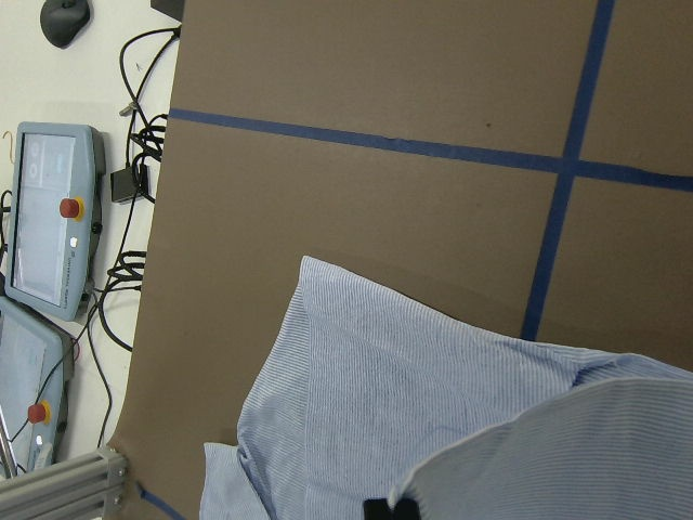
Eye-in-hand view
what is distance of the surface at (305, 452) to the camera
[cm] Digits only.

42.1

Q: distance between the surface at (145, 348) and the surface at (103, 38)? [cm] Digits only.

51.6

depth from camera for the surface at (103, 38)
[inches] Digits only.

30.3

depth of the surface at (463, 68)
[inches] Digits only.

14.0

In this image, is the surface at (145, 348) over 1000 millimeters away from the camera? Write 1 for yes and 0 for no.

0

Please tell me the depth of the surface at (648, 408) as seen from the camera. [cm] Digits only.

26.7

